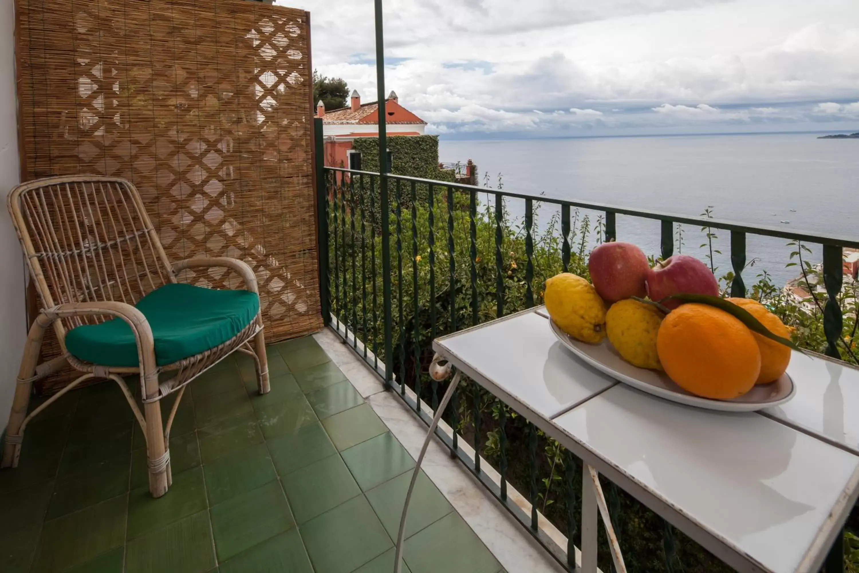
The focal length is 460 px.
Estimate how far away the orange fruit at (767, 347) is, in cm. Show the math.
Opposite edges: (741, 297), (770, 383)
Physical span ≈ 10.8 cm
Span in the image = √((770 − 741)² + (383 − 297)²) = 91 px
Distance = focal length × physical span ÷ span in the image = 460 × 10.8 ÷ 91 = 54.6 cm
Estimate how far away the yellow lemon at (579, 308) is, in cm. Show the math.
Opposite edges: (554, 276), (600, 342)
Physical span ≈ 12.2 cm
Span in the image = √((600 − 554)² + (342 − 276)²) = 80 px
Distance = focal length × physical span ÷ span in the image = 460 × 12.2 ÷ 80 = 70.2 cm
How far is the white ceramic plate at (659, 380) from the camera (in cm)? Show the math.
Opposite edges: (557, 338), (795, 391)
Physical span ≈ 30.3 cm
Span in the image = √((795 − 557)² + (391 − 338)²) = 244 px
Distance = focal length × physical span ÷ span in the image = 460 × 30.3 ÷ 244 = 57.1 cm
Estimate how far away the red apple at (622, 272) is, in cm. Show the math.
Opposite edges: (588, 270), (650, 270)
Physical span ≈ 9.4 cm
Span in the image = 650 − 588 = 62 px
Distance = focal length × physical span ÷ span in the image = 460 × 9.4 ÷ 62 = 69.7 cm
